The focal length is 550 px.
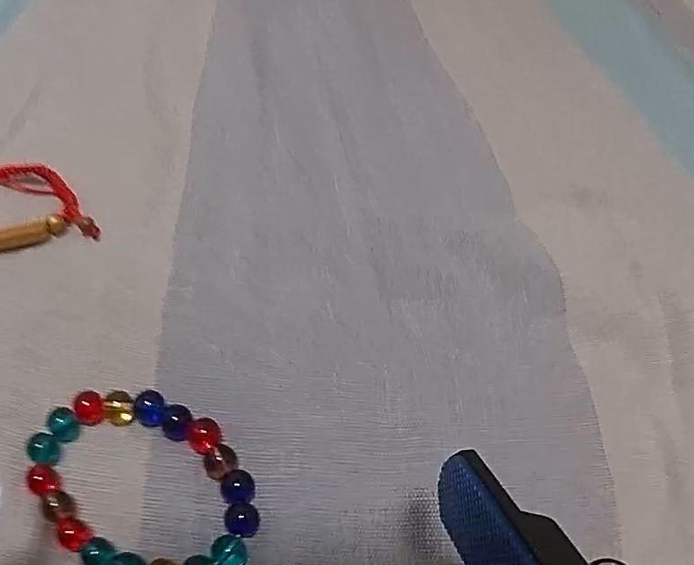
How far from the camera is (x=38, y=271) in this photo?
17.3 cm

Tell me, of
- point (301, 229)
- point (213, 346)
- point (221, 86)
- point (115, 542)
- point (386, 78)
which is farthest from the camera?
point (386, 78)

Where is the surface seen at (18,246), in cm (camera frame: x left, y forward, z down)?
(12.1, 17.7, -1.5)

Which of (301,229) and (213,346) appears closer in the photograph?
(213,346)

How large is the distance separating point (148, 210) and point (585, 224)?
0.621ft

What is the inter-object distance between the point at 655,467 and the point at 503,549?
11.8 centimetres

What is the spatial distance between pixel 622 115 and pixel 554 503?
0.851 ft

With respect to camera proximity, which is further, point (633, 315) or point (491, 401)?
point (633, 315)

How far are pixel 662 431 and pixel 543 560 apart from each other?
13.3cm

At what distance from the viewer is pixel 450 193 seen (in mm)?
232

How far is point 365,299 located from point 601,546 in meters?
0.12

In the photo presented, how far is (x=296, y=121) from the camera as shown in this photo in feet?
0.81

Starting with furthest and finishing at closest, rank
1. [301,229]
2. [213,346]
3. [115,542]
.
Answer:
1. [301,229]
2. [213,346]
3. [115,542]

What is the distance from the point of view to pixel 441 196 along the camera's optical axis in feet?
0.75

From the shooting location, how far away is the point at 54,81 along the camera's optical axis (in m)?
0.25

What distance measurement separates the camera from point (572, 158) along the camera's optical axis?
0.27 metres

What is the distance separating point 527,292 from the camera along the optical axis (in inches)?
8.06

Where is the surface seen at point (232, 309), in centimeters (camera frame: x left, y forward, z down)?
(3.7, 17.8, 0.9)

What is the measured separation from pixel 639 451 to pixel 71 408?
0.19 meters

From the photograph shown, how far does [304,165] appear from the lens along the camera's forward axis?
228 mm

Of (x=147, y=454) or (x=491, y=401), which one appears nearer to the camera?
(x=147, y=454)

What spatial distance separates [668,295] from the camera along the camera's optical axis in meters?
0.22

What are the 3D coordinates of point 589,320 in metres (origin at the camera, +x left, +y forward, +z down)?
(-0.097, 0.203, 0.014)
